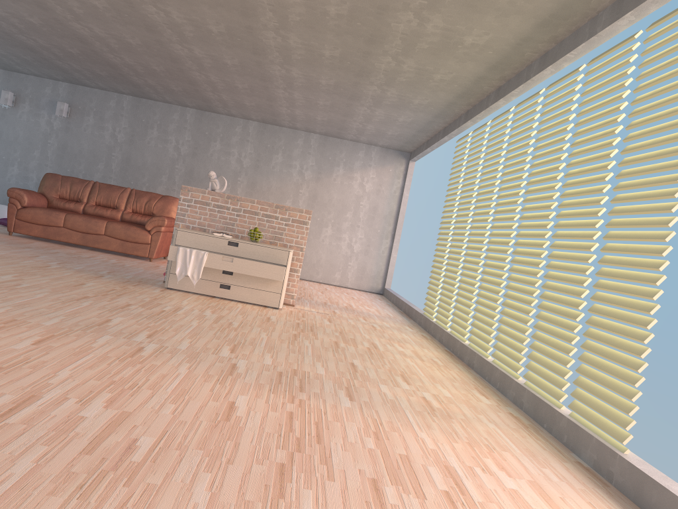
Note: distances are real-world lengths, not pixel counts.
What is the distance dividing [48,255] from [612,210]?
5.95 meters

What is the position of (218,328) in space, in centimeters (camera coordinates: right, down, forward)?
(-89, 54, 433)

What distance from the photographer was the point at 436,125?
24.7 feet

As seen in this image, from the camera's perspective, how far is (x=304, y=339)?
15.0 ft

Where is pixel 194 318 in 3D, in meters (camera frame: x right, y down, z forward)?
(-1.12, 0.49, 4.55)

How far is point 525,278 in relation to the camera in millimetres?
4063

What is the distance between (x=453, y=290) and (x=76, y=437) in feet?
14.3

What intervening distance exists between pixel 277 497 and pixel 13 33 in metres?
7.18

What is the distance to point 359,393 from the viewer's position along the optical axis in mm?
3260

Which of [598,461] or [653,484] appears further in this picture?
[598,461]

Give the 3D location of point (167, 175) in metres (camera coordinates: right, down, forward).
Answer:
(-2.86, -1.32, 9.80)

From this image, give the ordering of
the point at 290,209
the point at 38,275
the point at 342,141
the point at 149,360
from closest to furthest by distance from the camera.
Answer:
the point at 149,360 < the point at 38,275 < the point at 290,209 < the point at 342,141

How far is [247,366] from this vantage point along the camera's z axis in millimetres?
3367

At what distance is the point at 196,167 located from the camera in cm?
982

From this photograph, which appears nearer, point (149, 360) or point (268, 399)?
point (268, 399)

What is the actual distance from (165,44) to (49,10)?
1115 millimetres

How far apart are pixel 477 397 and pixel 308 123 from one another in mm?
6296

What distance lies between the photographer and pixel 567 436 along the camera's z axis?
3000 millimetres

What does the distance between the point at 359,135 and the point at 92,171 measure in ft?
14.7

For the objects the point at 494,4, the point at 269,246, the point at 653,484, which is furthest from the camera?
the point at 269,246

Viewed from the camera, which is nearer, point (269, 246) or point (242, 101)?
point (269, 246)

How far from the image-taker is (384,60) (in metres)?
5.30

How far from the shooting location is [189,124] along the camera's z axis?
9784mm
